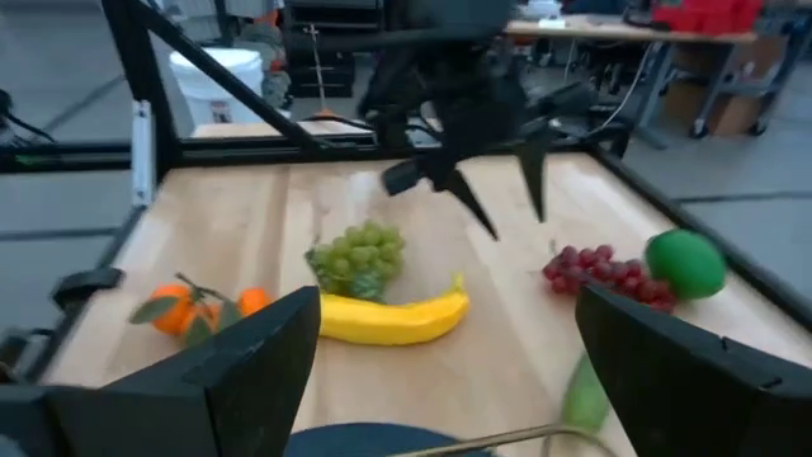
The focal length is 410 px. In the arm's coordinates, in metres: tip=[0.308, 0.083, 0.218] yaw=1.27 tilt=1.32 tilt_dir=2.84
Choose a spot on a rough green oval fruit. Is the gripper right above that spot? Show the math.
Rough green oval fruit: pixel (683, 258)
Where the gripper would land: below the image
Gap right in the image ≈ 0.282 m
Gap up in the image ≈ 0.257 m
Image right, in the arm's axes = (cos(yaw), sin(yaw)) = (cos(1.27), sin(1.27)) = (0.296, 0.955)
Image up, in the arm's axes = (-sin(yaw), cos(yaw)) = (-0.955, 0.296)
Move = gap right * image right + gap up * image up = 0.282 * (0.296, 0.955) + 0.257 * (-0.955, 0.296) = (-0.162, 0.345) m
Target = tip + move = (0.308, 0.083) + (-0.162, 0.345) = (0.146, 0.428) m
Distance to move = sqrt((-0.162)^2 + 0.345^2) = 0.381 m
Lined up (within 0.02 m)? 0.381 >= 0.02, so no
